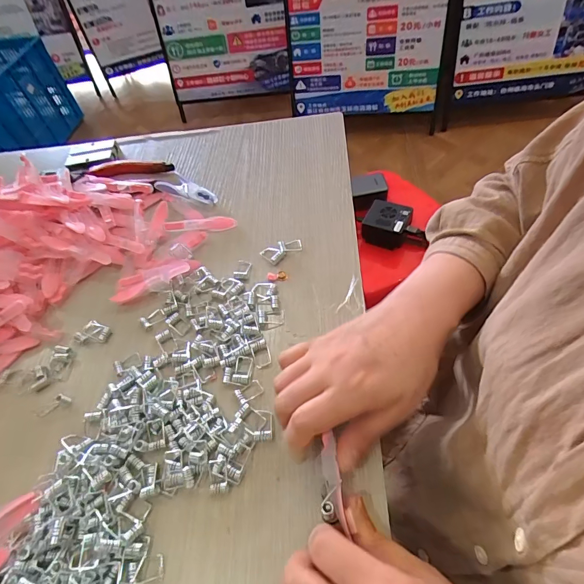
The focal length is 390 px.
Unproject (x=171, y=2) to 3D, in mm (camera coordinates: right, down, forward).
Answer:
(-507, -1215, 1629)

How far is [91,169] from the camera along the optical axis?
501 mm

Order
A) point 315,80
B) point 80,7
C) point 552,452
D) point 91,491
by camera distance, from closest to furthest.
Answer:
point 552,452
point 91,491
point 315,80
point 80,7

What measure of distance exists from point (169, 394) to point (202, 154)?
328mm

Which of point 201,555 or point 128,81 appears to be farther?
point 128,81

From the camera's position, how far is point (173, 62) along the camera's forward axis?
176.8 centimetres

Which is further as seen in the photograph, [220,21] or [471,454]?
[220,21]

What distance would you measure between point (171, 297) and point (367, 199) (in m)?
0.51

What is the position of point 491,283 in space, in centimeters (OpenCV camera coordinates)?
(16.2, -0.7, 31.5)

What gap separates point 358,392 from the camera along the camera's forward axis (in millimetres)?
242

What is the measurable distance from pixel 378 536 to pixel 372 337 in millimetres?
118

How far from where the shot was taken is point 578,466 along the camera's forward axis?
0.17m

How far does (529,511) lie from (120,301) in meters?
0.35

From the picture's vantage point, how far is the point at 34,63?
70.22 inches

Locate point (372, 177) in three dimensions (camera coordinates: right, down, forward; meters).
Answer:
(0.163, -0.230, 0.779)

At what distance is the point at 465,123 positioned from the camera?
1.65 m

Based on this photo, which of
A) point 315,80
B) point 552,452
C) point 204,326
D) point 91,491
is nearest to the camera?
point 552,452

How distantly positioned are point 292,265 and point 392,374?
0.17 m

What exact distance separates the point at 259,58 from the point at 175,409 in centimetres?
181.8

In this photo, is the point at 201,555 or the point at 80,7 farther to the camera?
the point at 80,7

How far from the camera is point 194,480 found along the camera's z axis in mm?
274

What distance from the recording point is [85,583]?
0.804ft

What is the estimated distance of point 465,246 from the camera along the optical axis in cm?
32.2
